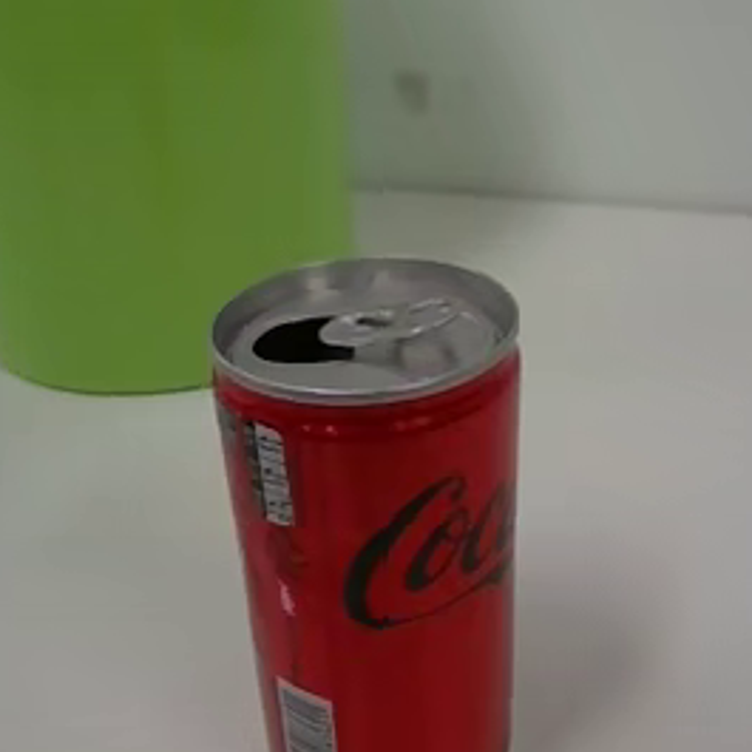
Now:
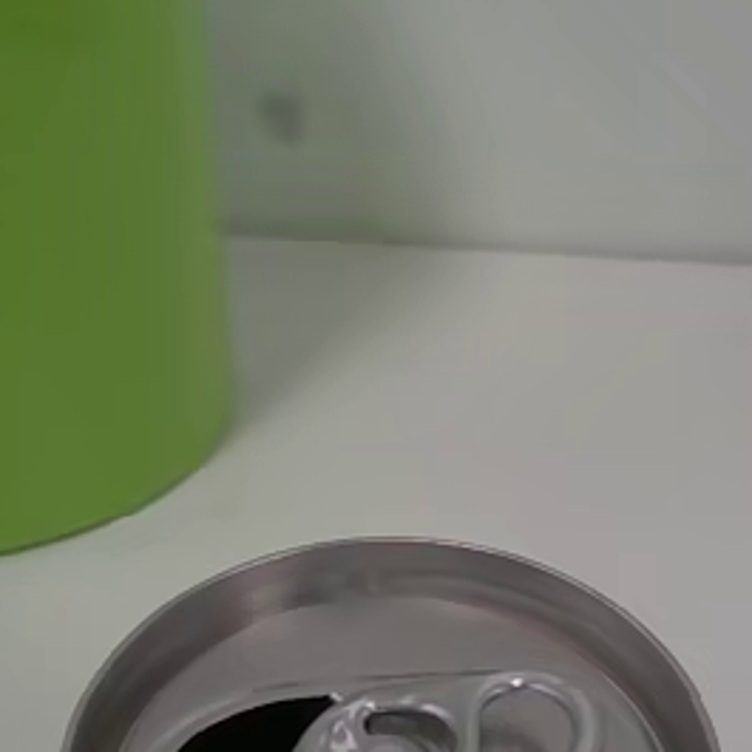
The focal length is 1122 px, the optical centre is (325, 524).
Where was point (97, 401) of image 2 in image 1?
[250, 280]
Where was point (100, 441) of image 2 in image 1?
hidden
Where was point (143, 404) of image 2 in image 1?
hidden
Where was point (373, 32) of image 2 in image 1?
[486, 22]
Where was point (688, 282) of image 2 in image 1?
[739, 228]
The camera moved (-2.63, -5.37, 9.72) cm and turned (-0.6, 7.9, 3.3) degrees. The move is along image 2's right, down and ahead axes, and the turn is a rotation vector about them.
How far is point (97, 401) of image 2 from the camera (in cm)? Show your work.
Match in image 1: (250, 280)
Lens distortion: small
Without the rotation = (250, 280) rotated by (0.6, -7.9, -3.3) degrees = (77, 272)
Shift in y = 272 − 401 = -129 px
Pixels from centre = 272 − 524 = -252 px
Depth = (focal length × move down − pixels from centre × move ahead) ÷ shift = (1122 × (-5.37) − (-252) × 9.72) ÷ (-129) = (-6025.14 − (-2449.44)) ÷ (-129) = -3575.7 ÷ (-129) = 27.7 cm
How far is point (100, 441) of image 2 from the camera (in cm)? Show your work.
Match in image 1: hidden, so can't triangulate
Depth ≈ 28.0 cm
